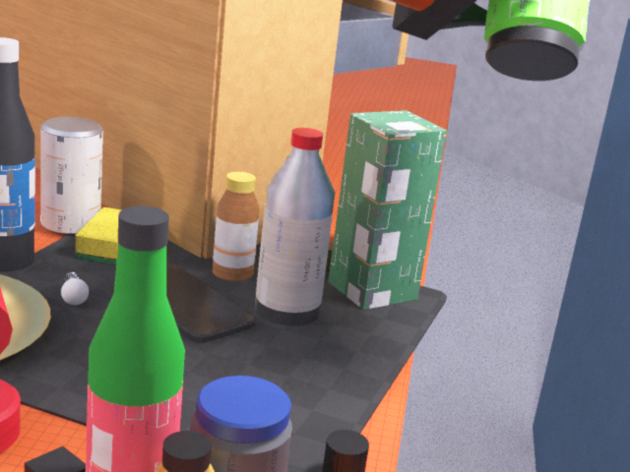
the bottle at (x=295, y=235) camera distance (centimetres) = 92
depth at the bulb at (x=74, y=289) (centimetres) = 94
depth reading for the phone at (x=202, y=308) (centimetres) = 96
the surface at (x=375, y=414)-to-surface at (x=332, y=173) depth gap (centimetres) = 58
